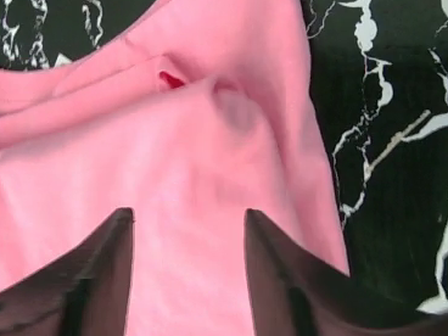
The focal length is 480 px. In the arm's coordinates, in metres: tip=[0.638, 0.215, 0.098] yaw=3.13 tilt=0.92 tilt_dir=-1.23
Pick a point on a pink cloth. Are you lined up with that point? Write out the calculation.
Pink cloth: at (184, 124)
Where the gripper would land if it went straight down: (238, 201)
Gap right in the picture ≈ -0.016 m
Gap up in the picture ≈ 0.031 m
Picture right, in the arm's axes = (cos(yaw), sin(yaw)) = (cos(3.13), sin(3.13)) = (-1.000, 0.012)
Picture up, in the arm's axes = (-sin(yaw), cos(yaw)) = (-0.012, -1.000)
Move = gap right * picture right + gap up * picture up = -0.016 * (-1.000, 0.012) + 0.031 * (-0.012, -1.000) = (0.016, -0.031) m
Target = tip + move = (0.638, 0.215) + (0.016, -0.031) = (0.654, 0.184) m
Distance to move = sqrt(0.016^2 + (-0.031)^2) = 0.035 m
Lined up (within 0.02 m)? 0.035 >= 0.02, so no
